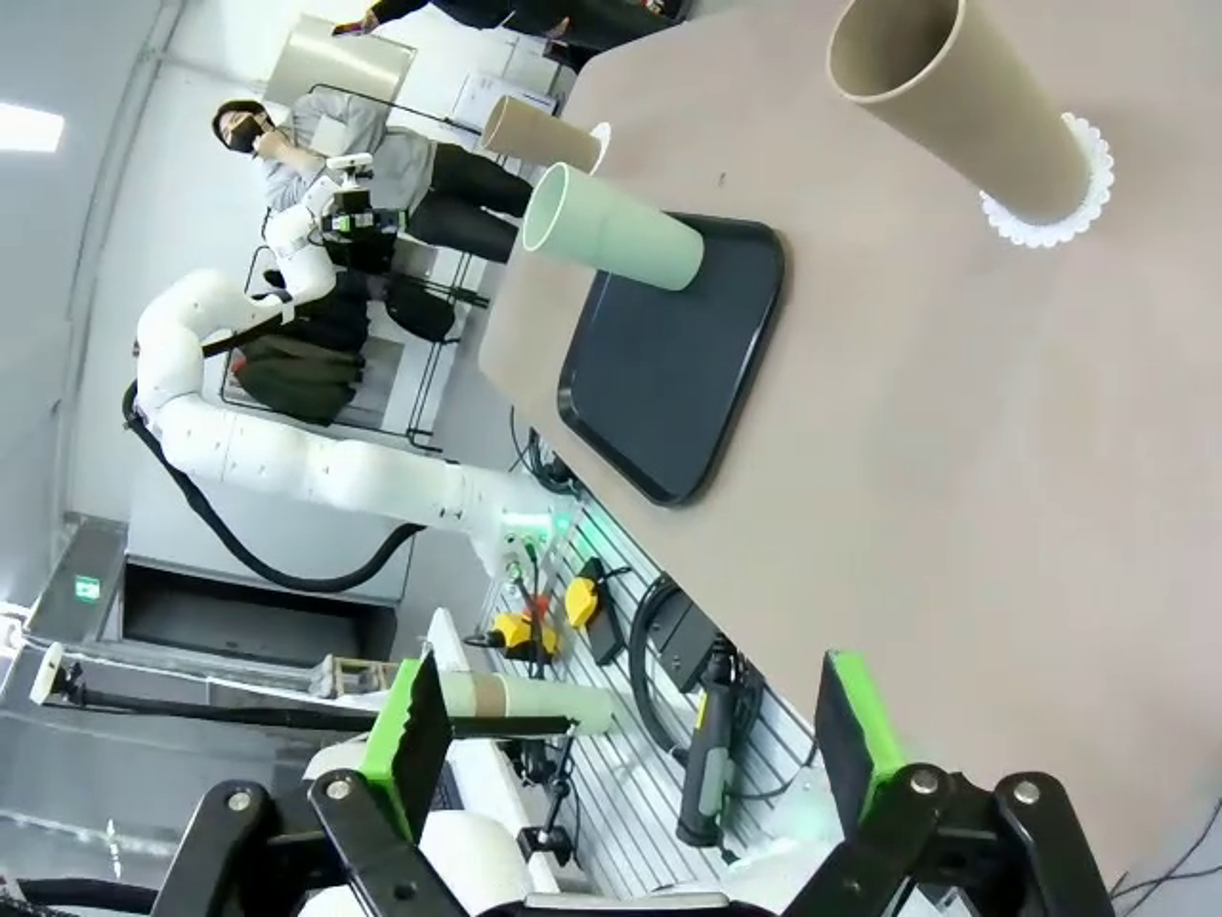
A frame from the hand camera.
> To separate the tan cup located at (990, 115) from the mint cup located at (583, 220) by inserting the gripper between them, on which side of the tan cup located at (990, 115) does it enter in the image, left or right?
Left
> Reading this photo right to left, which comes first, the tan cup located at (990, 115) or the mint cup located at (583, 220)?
The tan cup
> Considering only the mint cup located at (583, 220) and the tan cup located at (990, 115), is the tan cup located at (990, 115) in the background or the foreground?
The foreground
